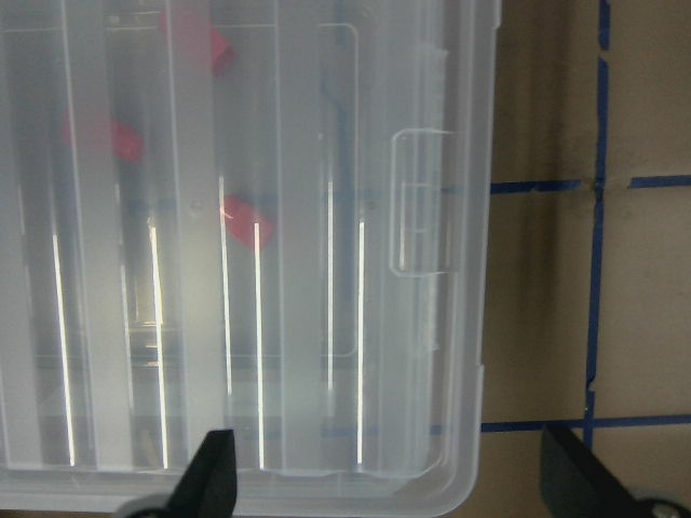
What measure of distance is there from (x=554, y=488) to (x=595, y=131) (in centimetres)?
40.8

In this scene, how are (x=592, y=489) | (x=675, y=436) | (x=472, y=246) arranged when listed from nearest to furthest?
(x=592, y=489), (x=472, y=246), (x=675, y=436)

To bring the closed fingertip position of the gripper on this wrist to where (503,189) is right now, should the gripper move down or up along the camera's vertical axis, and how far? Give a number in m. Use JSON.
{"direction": "up", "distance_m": 0.123}

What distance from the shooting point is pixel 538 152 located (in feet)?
1.525

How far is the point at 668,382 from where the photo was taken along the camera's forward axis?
1.633ft

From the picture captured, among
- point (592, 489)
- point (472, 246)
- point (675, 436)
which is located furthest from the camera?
point (675, 436)

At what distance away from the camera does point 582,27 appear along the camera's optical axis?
1.468ft

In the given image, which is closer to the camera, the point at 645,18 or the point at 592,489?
the point at 592,489

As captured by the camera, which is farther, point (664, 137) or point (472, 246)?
point (664, 137)

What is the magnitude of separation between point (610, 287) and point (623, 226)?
60 millimetres

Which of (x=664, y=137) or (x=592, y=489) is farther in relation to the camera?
(x=664, y=137)

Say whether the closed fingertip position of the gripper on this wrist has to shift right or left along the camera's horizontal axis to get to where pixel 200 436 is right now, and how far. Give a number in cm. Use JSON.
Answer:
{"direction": "left", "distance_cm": 10.8}

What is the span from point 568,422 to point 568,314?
0.113 m

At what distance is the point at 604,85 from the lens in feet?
1.492

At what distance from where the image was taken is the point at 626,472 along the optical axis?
0.513m

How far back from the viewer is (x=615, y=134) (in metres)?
0.461

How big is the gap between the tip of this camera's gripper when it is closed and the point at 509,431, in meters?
0.397

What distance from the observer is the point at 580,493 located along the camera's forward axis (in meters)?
0.120

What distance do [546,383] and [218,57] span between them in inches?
16.52

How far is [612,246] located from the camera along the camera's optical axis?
1.566 ft

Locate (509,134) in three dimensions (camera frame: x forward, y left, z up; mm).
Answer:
(463, -146, 113)

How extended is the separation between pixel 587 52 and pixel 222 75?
33.2 centimetres

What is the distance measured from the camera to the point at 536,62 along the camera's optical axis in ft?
1.485

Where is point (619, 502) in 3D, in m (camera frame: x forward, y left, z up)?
(0.109, -0.059, -0.054)

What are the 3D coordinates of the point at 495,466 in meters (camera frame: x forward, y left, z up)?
(0.514, -0.147, -0.218)

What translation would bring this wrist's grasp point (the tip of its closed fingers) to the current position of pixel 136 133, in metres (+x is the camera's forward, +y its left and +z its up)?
(0.153, 0.146, 0.137)

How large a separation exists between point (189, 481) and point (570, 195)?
444 millimetres
